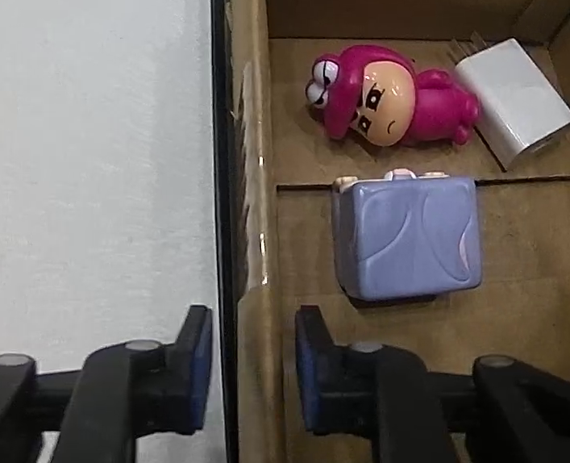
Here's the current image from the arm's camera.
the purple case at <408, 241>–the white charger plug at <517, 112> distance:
79 mm
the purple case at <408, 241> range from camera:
188 mm
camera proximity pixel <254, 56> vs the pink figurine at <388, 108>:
pixel <254, 56>
